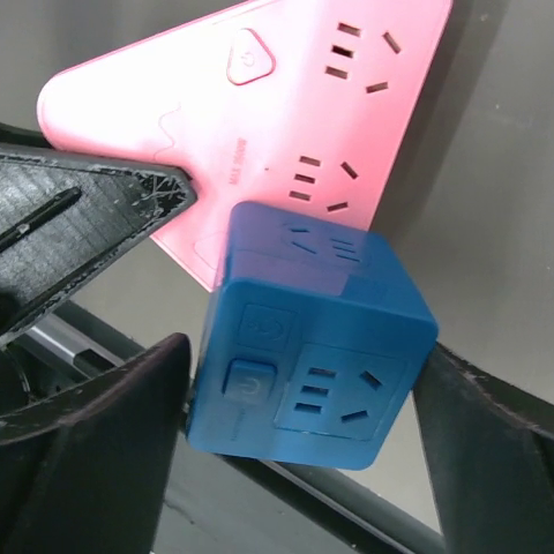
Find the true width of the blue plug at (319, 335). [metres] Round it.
roughly 0.06 m
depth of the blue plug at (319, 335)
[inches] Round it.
roughly 4 in
